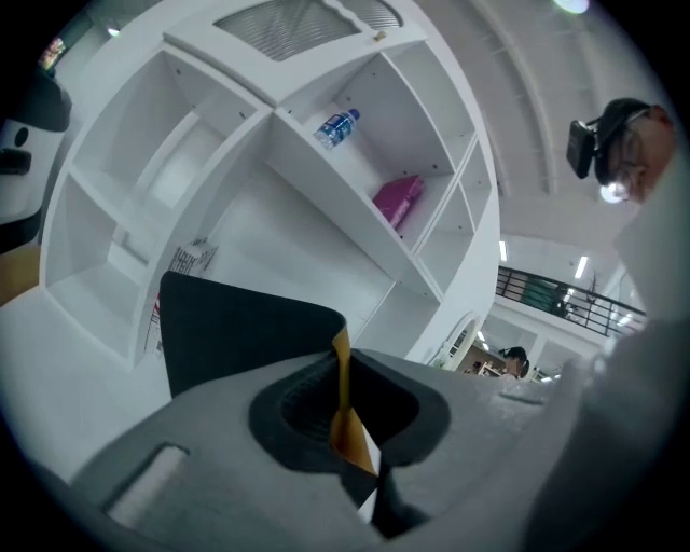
Where along the depth axis is the spot at <366, 254>, counting from the camera? Tell me briefly.
Answer: Roughly 25.5 inches from the viewpoint.
Is the camera more than 7 inches away from the spot at <270, 164>?
Answer: Yes
What's the spatial distance between the spot at <335, 139> and the spot at <478, 252>? Tell me briefly.
Answer: It comes to 52.4 inches.
Along the viewing direction, how far away is the spot at <281, 129>? Tell me briefly.
Answer: I'd estimate 8.0 inches.
Report the depth value at the spot at <301, 206>. Tell me briefly.
Answer: Close to 19.2 inches.
Find the depth of the spot at <478, 252>. Tell me briefly.
Answer: It's 42.5 inches away.
How far does the camera sit from the spot at <335, 139>? Tell me briefly.
Answer: I'd estimate 13.0 inches.
